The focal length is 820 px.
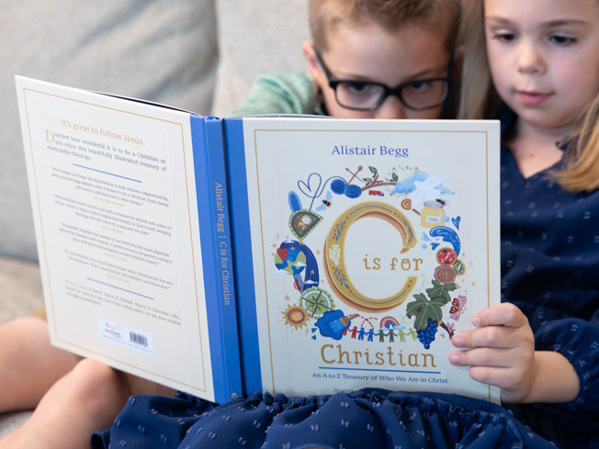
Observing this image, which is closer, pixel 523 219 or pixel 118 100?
pixel 118 100

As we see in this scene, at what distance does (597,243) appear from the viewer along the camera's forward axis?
1102mm

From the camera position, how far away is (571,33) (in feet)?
3.65

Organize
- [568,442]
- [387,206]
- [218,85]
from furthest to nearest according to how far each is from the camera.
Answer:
[218,85], [568,442], [387,206]

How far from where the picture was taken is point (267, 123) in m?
0.83

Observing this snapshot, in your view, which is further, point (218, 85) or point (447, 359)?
point (218, 85)

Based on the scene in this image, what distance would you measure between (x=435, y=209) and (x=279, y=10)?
70 centimetres

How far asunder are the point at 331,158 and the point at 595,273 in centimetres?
46

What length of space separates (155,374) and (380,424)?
293mm

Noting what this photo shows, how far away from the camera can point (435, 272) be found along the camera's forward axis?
0.85 meters

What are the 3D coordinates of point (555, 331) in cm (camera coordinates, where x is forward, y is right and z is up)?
(98, 30, -13)

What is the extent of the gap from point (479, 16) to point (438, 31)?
2.7 inches

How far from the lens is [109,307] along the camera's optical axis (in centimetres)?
100

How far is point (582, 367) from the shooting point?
96 cm

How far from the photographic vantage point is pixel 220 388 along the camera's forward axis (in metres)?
0.94

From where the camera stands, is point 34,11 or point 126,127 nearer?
point 126,127

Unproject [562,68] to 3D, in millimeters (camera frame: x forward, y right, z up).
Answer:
(1124, 354, 211)

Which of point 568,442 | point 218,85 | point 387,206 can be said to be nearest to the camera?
point 387,206

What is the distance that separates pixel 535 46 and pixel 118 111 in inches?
22.8

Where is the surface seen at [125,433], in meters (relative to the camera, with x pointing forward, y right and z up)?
(0.93, -0.20, -0.24)

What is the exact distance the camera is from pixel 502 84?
1.19m

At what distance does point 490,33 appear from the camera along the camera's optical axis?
1183 mm

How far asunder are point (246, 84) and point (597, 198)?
0.65 metres
